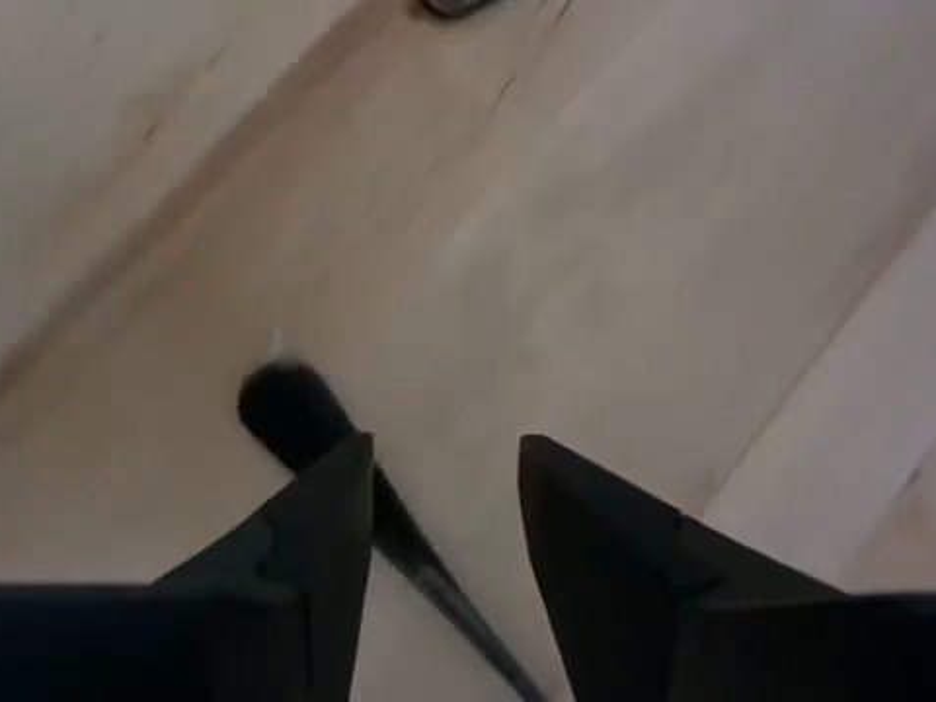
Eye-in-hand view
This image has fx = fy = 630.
> How deep is the black spoon at pixel (295, 418) relative to the fingertips, in the gripper's pointing direction, in inches?
0.5 in
> What lateral correction lines the TCP up with the black spoon at pixel (295, 418), in inches?
Left 1.2 in
> In the wrist camera, up or down from the end effector centerline, how far is the black spoon at pixel (295, 418), in inches?
Up 0.1 in
